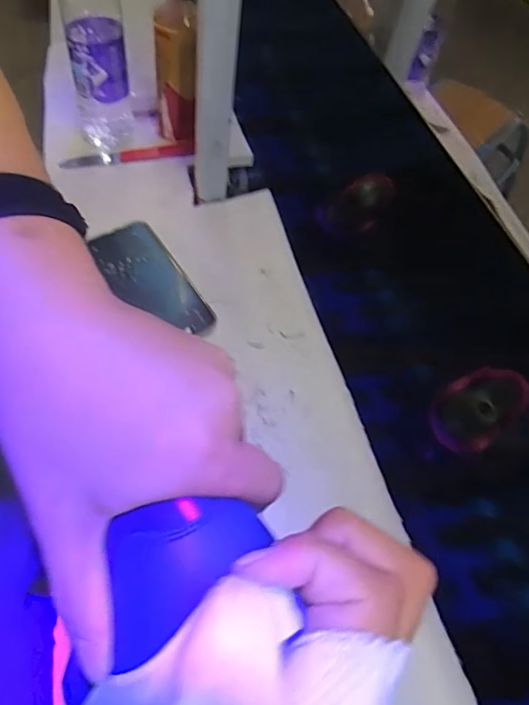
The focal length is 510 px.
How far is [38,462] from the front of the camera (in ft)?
0.562

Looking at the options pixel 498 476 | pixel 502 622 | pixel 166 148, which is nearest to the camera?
pixel 502 622

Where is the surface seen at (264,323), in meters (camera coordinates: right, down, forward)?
(-0.003, -0.030, 0.486)

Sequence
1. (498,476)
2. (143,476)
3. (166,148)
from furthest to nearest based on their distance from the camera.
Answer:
1. (166,148)
2. (498,476)
3. (143,476)

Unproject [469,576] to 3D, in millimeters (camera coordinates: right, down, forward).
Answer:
(172, 190, 480)

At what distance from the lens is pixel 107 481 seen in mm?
171

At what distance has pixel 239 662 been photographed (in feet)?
0.459

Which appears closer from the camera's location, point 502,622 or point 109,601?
point 109,601

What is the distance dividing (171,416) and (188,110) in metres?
0.521

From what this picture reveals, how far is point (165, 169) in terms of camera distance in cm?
58.9

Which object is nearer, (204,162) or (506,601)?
(506,601)

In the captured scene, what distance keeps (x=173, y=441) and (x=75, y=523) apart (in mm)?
48

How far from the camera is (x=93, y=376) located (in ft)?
0.572

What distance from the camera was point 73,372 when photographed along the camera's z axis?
173 millimetres

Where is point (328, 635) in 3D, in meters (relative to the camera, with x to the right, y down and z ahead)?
(0.017, 0.080, 0.154)

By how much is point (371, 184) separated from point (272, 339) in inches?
9.50

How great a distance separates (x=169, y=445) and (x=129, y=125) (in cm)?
56.5

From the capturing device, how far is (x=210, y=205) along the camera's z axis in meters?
0.553

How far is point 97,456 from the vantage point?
0.556 ft

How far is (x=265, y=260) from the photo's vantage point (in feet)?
1.726

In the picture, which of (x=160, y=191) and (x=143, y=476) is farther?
(x=160, y=191)

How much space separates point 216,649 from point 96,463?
0.218 ft

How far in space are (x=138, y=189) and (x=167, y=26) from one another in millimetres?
171
